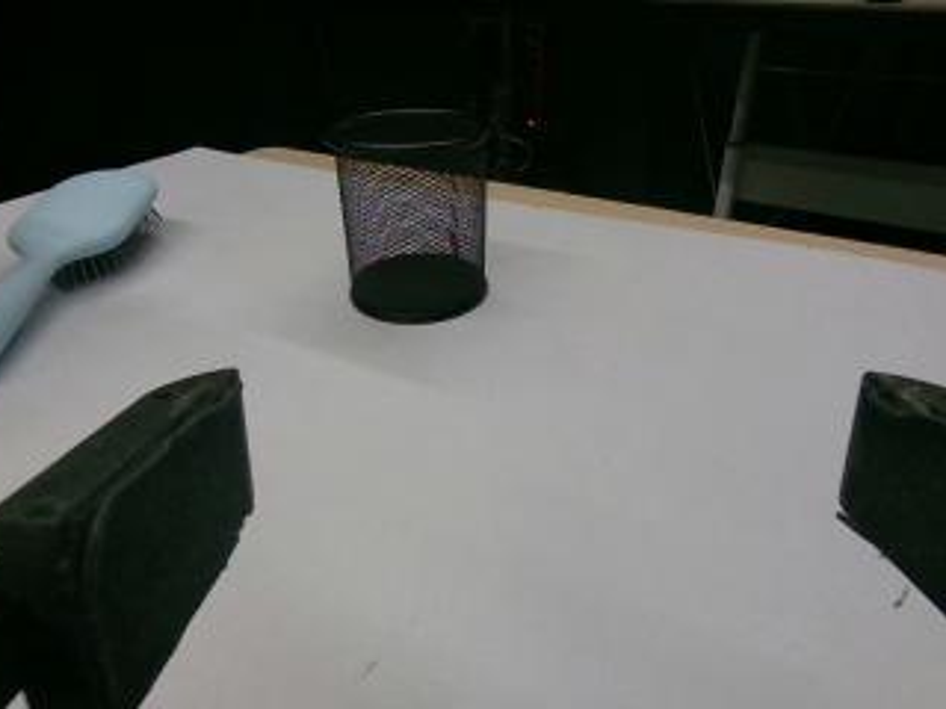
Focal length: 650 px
What's your best estimate of how long the cup at pixel <412, 155> is, in cm? Answer in JSON.
Answer:
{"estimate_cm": 12.1}
Which of the brush at pixel <81, 231> and the cup at pixel <412, 155> is at the front, depth-wise? Answer in JSON.
Answer:
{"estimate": "cup"}
Not the length, the width: how wide is the cup at pixel <412, 155>, in cm? Answer in JSON.
Answer:
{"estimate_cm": 7.4}
